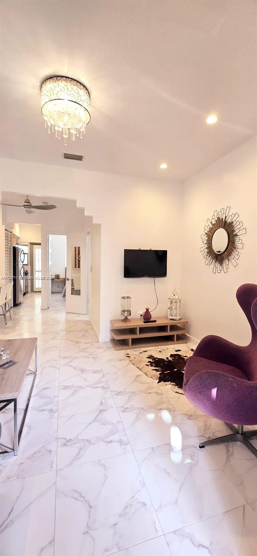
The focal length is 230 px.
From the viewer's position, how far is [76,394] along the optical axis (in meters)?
2.33

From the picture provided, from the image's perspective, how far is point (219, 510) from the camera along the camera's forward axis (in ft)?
4.10

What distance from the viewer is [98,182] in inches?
145

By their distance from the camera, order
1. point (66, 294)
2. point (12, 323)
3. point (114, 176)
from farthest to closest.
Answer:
point (66, 294) → point (12, 323) → point (114, 176)

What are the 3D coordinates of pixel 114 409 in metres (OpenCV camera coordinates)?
(-0.13, 1.18, 2.08)

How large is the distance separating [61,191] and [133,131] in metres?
1.46

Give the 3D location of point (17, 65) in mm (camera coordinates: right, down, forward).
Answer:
(-810, -1560, 1706)

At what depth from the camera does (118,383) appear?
2535 mm

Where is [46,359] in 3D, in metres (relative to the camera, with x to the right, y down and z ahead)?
(-1.11, 1.10, 3.15)

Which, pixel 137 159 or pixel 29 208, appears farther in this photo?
pixel 29 208

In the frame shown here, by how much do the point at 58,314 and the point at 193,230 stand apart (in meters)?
3.76

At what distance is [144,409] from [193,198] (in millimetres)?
3189

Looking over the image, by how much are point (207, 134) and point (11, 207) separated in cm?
482

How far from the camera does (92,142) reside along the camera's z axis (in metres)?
2.76

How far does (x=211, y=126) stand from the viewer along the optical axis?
8.01 feet

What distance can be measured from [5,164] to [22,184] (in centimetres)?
33

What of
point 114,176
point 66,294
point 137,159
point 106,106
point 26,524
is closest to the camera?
point 26,524

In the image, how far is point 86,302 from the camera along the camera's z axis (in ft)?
18.9

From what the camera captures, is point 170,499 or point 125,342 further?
point 125,342

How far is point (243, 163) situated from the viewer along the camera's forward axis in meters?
2.76

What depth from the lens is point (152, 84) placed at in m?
1.87

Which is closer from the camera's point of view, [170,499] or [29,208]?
[170,499]

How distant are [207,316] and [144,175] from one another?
8.07 feet
